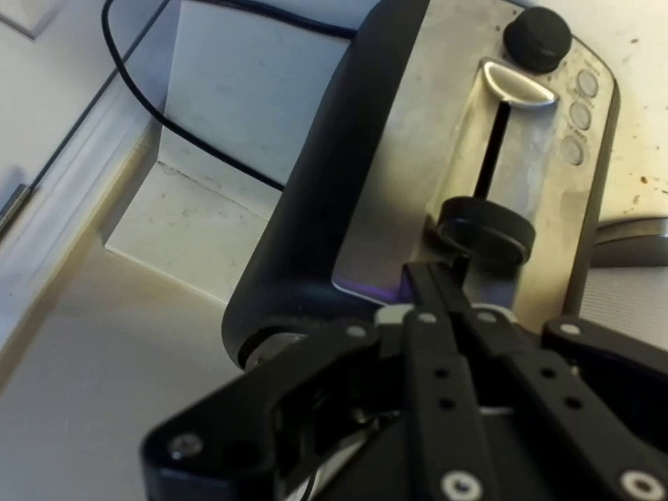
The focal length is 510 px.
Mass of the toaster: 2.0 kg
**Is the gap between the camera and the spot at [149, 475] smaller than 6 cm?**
no

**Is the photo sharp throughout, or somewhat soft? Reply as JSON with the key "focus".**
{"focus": "somewhat soft"}

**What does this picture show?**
A black gripper is close to the control end of a black and silver toaster, which sits on a pale surface with a black cable nearby.

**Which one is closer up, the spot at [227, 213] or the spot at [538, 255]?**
the spot at [538, 255]

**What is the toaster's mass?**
The toaster's mass is 2.0 kg.

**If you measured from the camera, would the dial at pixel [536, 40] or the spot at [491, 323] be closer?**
the spot at [491, 323]

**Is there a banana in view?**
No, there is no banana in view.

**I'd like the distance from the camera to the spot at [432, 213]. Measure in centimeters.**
18.8 cm

